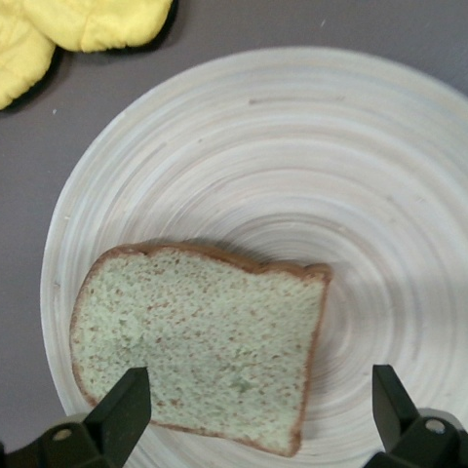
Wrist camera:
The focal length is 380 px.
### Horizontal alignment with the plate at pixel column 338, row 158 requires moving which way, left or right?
right

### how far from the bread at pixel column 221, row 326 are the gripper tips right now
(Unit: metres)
0.059 metres

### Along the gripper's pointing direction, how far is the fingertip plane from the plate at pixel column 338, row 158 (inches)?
2.0 inches

